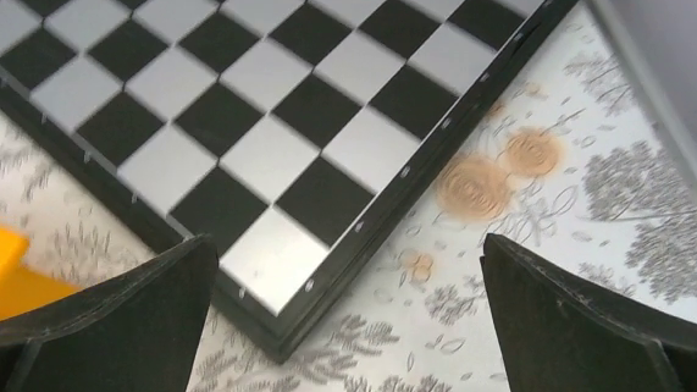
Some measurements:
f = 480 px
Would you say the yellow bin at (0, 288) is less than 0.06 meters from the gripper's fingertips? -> nope
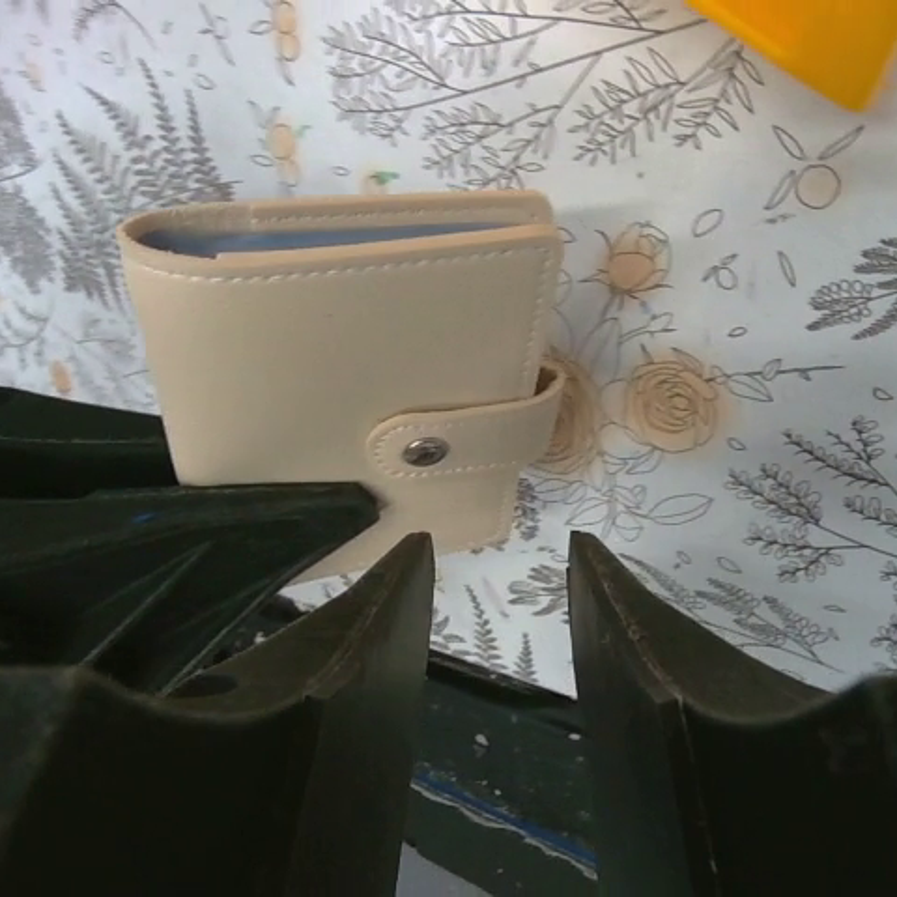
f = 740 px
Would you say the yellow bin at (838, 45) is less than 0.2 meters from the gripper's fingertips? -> yep
